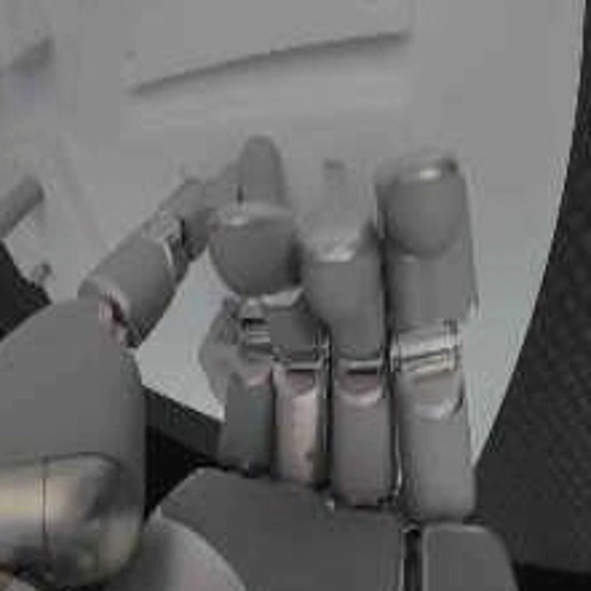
How far away from the viewer does the point at <351, 124> sit (mm)? Return JSON.
=> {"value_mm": 106}
Calculate the distance from the point at <386, 135> to the point at <351, 124>. [mm] Return JSON.
=> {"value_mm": 11}
Let me know the depth of the point at <386, 135>. [mm] Return JSON.
=> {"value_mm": 105}
The point at <485, 110> and the point at <132, 191>: which one is nearer to the camera? Return JSON.
=> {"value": "point at <485, 110>"}
Of the point at <84, 127> and the point at <271, 110>, which has the smaller depth? Return JSON.
=> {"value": "point at <271, 110>"}
In three-dimensional space, how far apart are the point at <84, 127> and the point at <485, 110> (mm)? Return JSON.
=> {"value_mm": 173}
